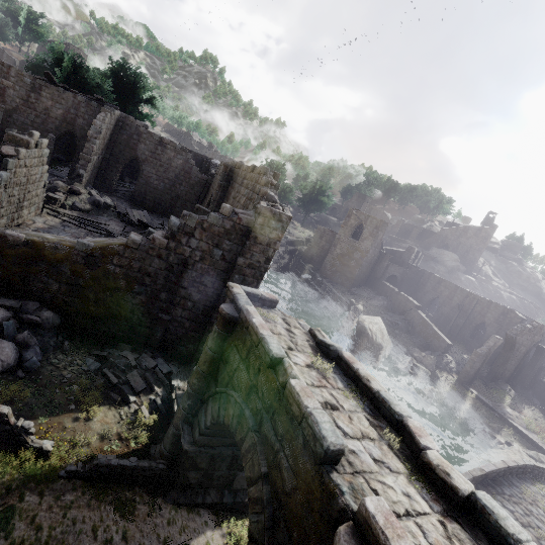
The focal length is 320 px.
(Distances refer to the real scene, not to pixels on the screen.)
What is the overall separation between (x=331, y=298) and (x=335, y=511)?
41.7 meters

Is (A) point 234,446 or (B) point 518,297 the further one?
(B) point 518,297

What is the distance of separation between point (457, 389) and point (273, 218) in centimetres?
2986

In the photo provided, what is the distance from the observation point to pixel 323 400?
6.12 meters

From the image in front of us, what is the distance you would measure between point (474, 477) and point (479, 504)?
43.0 feet

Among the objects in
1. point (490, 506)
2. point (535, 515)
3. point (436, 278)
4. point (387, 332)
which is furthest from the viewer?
point (436, 278)

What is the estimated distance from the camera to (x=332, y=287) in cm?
4843

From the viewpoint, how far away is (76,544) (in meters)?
6.67

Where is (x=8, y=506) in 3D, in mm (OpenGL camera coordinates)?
(-5291, -4661, -6505)

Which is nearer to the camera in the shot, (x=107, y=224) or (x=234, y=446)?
(x=234, y=446)

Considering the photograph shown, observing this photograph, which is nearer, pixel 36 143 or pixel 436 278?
pixel 36 143

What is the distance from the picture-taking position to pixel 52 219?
16621 mm

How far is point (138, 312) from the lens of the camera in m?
12.7

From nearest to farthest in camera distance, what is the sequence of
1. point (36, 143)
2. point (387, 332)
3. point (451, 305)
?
point (36, 143) < point (387, 332) < point (451, 305)

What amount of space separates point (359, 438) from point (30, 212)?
17.4 metres

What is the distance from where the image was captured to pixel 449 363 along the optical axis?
3550cm

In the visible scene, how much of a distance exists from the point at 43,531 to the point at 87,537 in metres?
0.86

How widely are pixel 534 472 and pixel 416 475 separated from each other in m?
17.2

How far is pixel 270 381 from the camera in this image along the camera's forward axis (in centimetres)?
618

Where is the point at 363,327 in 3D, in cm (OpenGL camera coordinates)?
(910, -543, -3311)

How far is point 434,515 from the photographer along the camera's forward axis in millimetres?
4619

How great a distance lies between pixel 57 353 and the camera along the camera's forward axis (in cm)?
1091

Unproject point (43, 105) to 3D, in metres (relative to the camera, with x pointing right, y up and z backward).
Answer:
(-18.39, 13.43, -24.91)
